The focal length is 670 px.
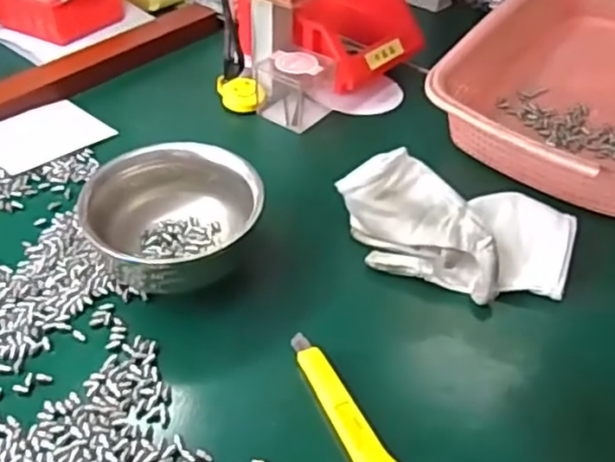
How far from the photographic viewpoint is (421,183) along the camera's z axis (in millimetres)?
503

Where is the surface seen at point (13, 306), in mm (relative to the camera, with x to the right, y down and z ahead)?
(-206, 53, 464)

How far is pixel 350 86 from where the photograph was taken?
0.65m

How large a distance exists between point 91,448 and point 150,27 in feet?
1.68

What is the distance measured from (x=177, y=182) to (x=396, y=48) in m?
0.31

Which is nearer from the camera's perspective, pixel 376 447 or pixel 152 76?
pixel 376 447

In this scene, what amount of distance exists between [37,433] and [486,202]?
1.148ft

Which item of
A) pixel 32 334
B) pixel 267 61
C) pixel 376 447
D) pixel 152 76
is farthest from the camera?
pixel 152 76

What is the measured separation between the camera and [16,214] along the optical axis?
543 mm

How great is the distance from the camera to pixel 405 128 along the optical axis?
0.66 metres

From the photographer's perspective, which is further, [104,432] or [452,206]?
[452,206]

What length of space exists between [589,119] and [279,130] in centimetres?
28.8

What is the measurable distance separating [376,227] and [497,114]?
0.701 ft

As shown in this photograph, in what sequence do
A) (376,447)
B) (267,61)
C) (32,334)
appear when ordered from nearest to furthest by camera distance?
(376,447)
(32,334)
(267,61)

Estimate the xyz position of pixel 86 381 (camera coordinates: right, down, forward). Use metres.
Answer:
(-0.139, 0.094, 0.423)

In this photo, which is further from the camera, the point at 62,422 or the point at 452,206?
the point at 452,206

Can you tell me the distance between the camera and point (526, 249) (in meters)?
0.51

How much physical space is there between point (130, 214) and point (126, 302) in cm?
6.3

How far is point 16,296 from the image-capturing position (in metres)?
0.47

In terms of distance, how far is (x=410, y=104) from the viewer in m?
0.68

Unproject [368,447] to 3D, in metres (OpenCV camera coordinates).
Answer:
(0.034, 0.122, 0.391)

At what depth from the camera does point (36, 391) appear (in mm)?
419

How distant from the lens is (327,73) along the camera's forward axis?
0.64 metres
